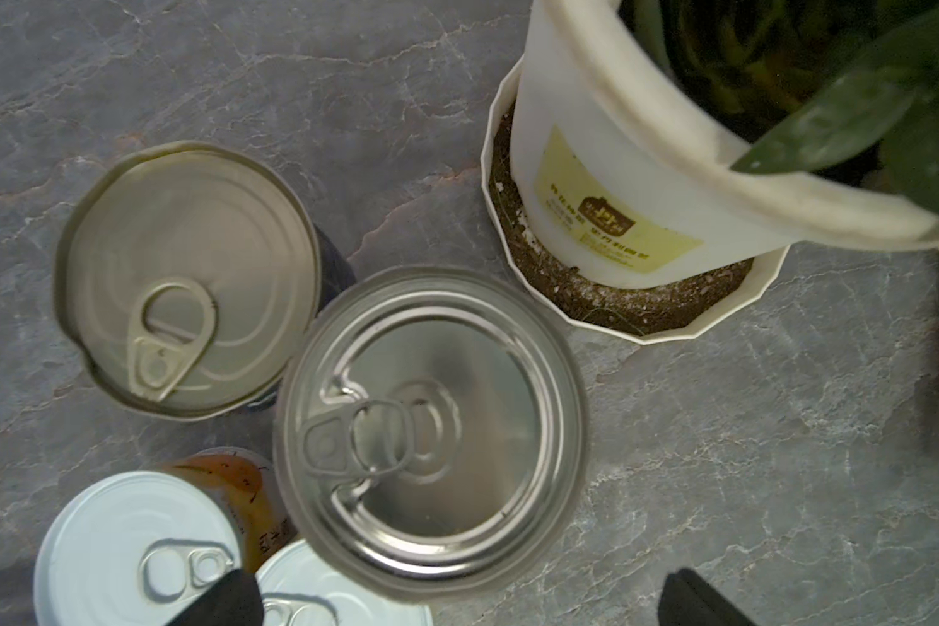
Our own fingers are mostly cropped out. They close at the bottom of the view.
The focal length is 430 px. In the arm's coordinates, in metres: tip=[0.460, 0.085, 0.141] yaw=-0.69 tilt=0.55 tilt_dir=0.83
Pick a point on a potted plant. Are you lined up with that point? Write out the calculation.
Potted plant: pixel (905, 89)
Spot straight below the gripper: (455, 567)
Offset right in the image ≈ 0.076 m
Offset up in the image ≈ 0.092 m
Image right, in the arm's axes = (cos(yaw), sin(yaw)) = (cos(-0.69), sin(-0.69)) = (0.771, -0.637)
Image up, in the arm's axes = (-sin(yaw), cos(yaw)) = (0.637, 0.771)
Move = offset right × image right + offset up × image up = 0.076 × (0.771, -0.637) + 0.092 × (0.637, 0.771) = (0.117, 0.023) m
Goal = tip + move = (0.460, 0.085) + (0.117, 0.023) = (0.577, 0.108) m
Length of the move = √(0.117² + 0.023²) = 0.119 m
Lined up (within 0.02 m)? 0.119 ≥ 0.02, so no
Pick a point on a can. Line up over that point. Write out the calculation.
Can: pixel (198, 270)
Spot straight below the gripper: (455, 567)
Offset right in the image ≈ -0.074 m
Offset up in the image ≈ 0.074 m
Image right, in the arm's axes = (cos(yaw), sin(yaw)) = (cos(-0.69), sin(-0.69)) = (0.771, -0.637)
Image up, in the arm's axes = (-sin(yaw), cos(yaw)) = (0.637, 0.771)
Move = offset right × image right + offset up × image up = -0.074 × (0.771, -0.637) + 0.074 × (0.637, 0.771) = (-0.010, 0.104) m
Goal = tip + move = (0.460, 0.085) + (-0.010, 0.104) = (0.450, 0.189) m
Length of the move = √((-0.010)² + 0.104²) = 0.104 m
Already lined up (within 0.02 m)? 0.104 ≥ 0.02, so no
